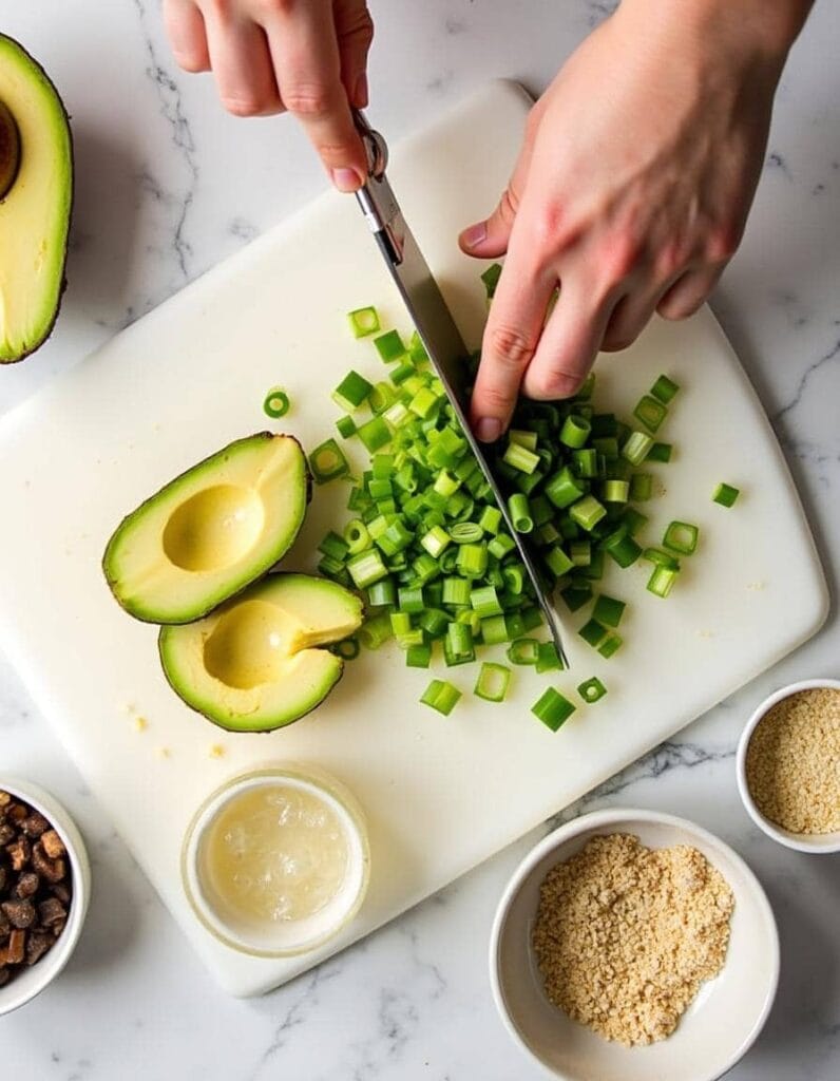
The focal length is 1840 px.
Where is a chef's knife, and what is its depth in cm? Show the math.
Location: (433, 322)
Opposite edges: (355, 115), (567, 664)
Apparent size = √((567 − 355)² + (664 − 115)²) = 589 px
Actual size ≈ 26.4 cm
Distance from the camera = focal length × actual size / apparent size = 1840 × 26.4 / 589 = 82.5 cm
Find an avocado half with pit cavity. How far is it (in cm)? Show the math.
Location: (209, 531)
Opposite edges: (120, 602), (304, 455)
Apparent size = √((304 − 120)² + (602 − 455)²) = 236 px
Actual size ≈ 10.8 cm
Distance from the camera = focal length × actual size / apparent size = 1840 × 10.8 / 236 = 84.2 cm
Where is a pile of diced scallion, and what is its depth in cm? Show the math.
Location: (461, 526)
Opposite edges: (309, 454), (669, 587)
Apparent size = √((669 − 309)² + (587 − 454)²) = 384 px
Actual size ≈ 18.2 cm
Distance from the camera = focal length × actual size / apparent size = 1840 × 18.2 / 384 = 87.2 cm
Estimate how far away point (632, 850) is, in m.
0.89
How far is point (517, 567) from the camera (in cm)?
87.0
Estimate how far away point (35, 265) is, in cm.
84.6
